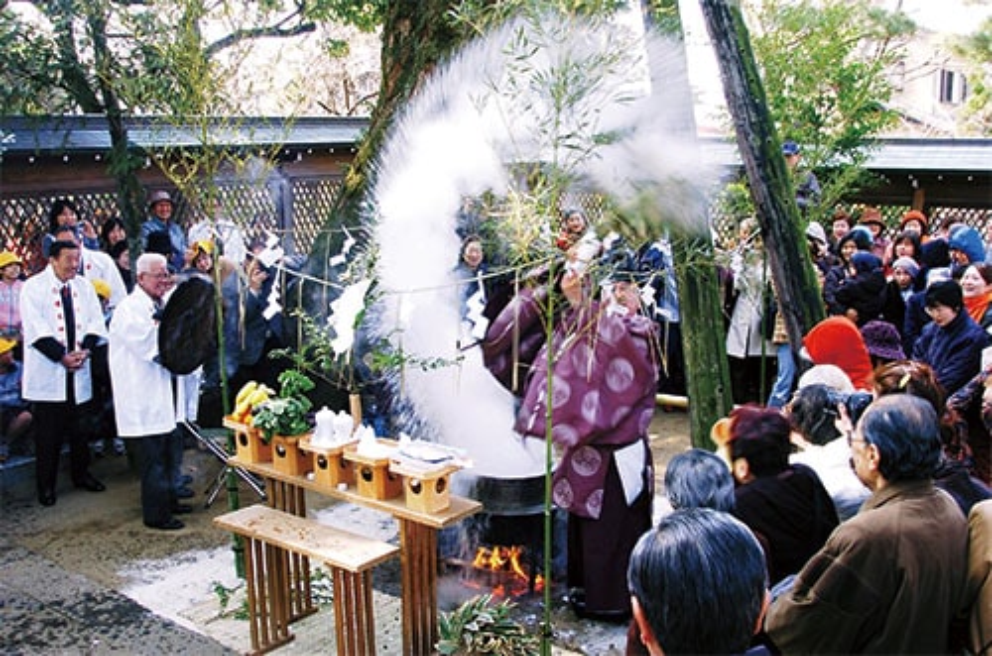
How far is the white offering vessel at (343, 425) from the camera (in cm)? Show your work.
Edge pixels: (342, 410), (344, 444)
Actual size ≈ 16.8 cm
Size in the image = sqrt((344 - 342)^2 + (444 - 410)^2) = 34 px
Focal length ≈ 960 px
Distance from the camera = focal length * actual size / size in the image = 960 * 16.8 / 34 = 474.4 cm
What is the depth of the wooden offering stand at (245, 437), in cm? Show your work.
Edge pixels: (226, 417), (269, 462)
Actual size ≈ 33.8 cm
Size in the image = sqrt((269 - 226)^2 + (462 - 417)^2) = 62 px
Distance from the camera = focal length * actual size / size in the image = 960 * 33.8 / 62 = 523.4 cm
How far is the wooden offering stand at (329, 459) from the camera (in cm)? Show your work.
Edge pixels: (299, 441), (347, 488)
Actual size ≈ 33.0 cm
Size in the image = sqrt((347 - 299)^2 + (488 - 441)^2) = 67 px
Distance from the camera = focal length * actual size / size in the image = 960 * 33.0 / 67 = 472.8 cm
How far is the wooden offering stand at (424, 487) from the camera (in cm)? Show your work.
Edge pixels: (389, 467), (459, 467)
Actual size ≈ 31.5 cm
Size in the image = 459 - 389 = 70 px
Distance from the camera = focal length * actual size / size in the image = 960 * 31.5 / 70 = 432.0 cm
